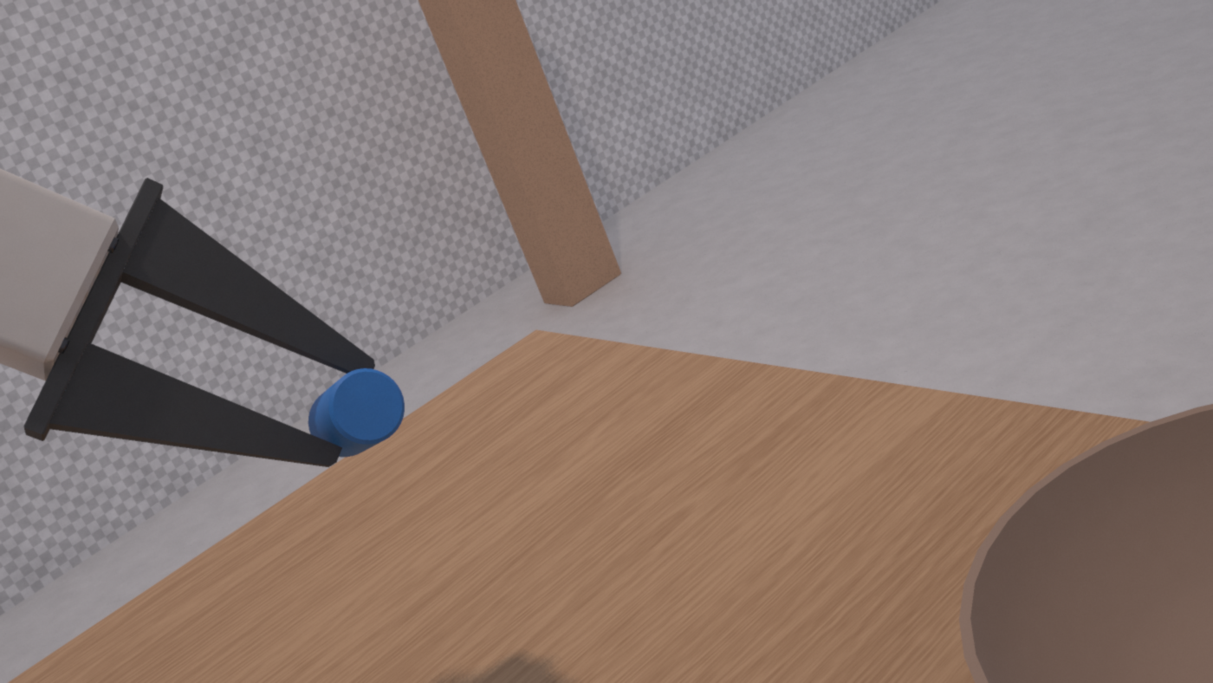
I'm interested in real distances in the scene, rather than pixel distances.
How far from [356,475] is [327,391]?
0.918 feet

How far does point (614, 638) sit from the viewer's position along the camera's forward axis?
46.5cm

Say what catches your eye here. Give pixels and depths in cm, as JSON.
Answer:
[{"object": "cylinder", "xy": [358, 411], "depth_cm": 39.9}]

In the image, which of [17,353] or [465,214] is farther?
[465,214]

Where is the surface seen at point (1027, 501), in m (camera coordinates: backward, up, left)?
(-0.371, -0.047, -0.123)

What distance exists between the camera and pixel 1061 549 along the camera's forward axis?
37.0 cm

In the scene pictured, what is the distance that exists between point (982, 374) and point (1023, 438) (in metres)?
1.977

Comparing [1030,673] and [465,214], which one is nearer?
[1030,673]

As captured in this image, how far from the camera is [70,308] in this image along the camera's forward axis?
0.374m

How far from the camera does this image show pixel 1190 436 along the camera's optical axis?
0.380m

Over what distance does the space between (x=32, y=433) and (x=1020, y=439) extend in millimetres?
347

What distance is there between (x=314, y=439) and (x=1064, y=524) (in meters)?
0.233

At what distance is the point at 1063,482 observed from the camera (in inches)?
14.83

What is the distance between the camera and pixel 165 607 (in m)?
0.620

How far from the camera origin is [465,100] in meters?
3.344

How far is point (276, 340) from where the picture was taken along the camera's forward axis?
410mm

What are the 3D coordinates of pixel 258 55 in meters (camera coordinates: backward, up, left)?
(-3.321, 0.750, 0.911)

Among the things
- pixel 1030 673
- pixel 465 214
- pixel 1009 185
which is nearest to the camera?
pixel 1030 673
